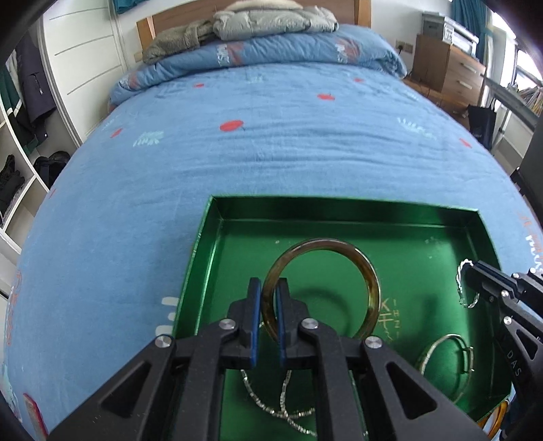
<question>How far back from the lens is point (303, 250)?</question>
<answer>Approx. 12 centimeters</answer>
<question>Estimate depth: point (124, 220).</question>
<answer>Approx. 22 centimeters</answer>
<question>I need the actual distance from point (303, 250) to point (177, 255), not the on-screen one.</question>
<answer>Approx. 12 centimeters</answer>
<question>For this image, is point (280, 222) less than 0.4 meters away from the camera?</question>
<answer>Yes</answer>
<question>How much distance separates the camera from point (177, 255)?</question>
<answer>Approx. 18 centimeters</answer>
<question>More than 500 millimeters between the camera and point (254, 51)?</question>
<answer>Yes</answer>
